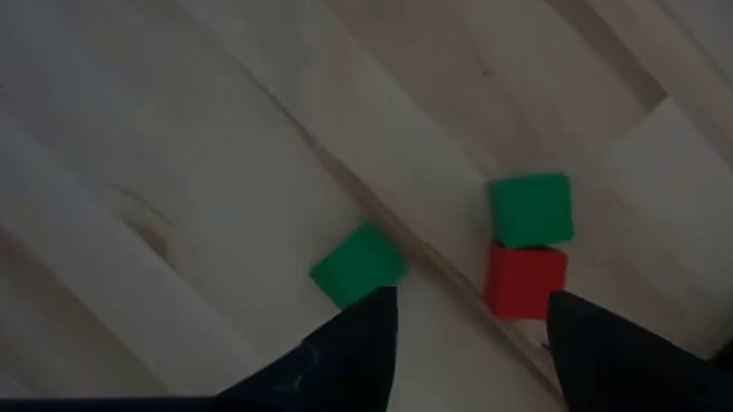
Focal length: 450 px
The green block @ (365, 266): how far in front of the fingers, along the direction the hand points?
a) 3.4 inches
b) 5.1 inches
a
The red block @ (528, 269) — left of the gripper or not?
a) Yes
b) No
b
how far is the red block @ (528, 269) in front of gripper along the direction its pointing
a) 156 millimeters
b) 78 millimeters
b
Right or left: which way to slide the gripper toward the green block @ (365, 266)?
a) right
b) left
b
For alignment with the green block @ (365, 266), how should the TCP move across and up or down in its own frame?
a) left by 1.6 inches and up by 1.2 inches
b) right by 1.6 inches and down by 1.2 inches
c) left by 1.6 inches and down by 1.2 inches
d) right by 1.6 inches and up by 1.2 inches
c
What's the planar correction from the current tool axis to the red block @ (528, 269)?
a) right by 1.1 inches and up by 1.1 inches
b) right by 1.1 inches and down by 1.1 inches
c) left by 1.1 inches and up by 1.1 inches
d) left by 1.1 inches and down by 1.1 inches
b
